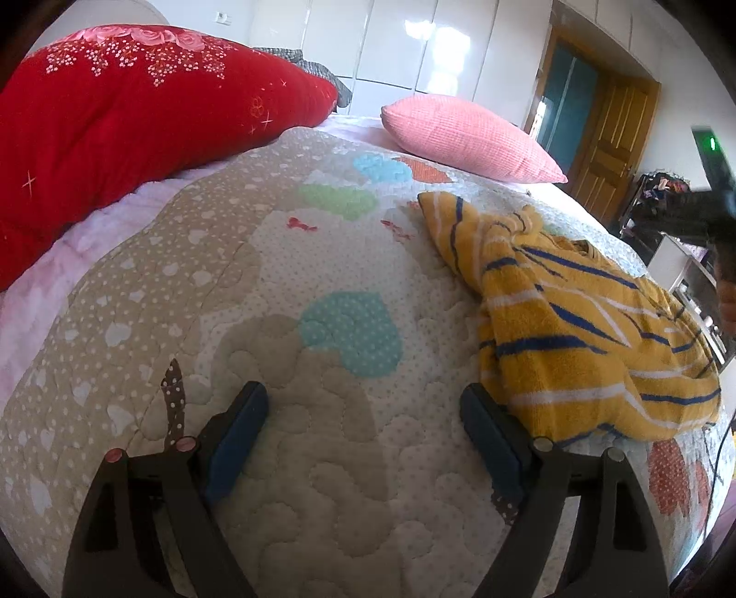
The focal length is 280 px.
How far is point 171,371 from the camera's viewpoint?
10.1cm

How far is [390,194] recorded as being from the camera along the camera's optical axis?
1.018ft

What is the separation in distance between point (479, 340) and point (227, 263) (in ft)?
0.52

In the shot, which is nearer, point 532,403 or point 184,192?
point 532,403

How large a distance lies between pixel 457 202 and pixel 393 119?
33.7 cm

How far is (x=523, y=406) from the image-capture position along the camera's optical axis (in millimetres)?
85

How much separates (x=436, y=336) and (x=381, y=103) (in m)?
2.08

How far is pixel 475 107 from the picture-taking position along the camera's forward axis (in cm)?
46.5

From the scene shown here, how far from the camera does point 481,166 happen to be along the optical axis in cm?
50.1

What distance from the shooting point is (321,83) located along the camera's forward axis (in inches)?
24.65

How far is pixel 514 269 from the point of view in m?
0.12

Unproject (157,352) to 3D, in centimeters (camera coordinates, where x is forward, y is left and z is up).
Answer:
(10.5, 9.6, -2.0)

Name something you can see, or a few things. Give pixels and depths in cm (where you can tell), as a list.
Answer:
- quilted bedspread [285, 285]: 15.7 cm
- pink pillow [465, 136]: 45.4 cm
- wooden door [606, 152]
- big red quilt [129, 123]
- small yellow garment [571, 322]

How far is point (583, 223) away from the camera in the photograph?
50.2 cm

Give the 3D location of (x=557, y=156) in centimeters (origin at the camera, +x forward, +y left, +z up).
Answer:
(237.1, -224.1, 176.5)

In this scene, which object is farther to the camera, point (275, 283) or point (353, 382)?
point (275, 283)

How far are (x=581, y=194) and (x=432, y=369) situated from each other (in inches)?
130.64
